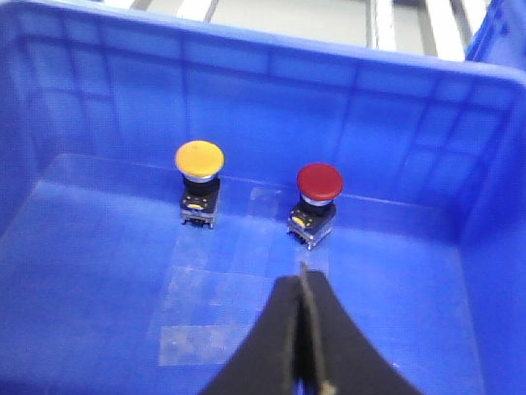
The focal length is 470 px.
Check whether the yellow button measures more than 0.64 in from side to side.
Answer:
Yep
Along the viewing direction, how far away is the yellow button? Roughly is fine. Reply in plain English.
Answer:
Approximately 15 in.
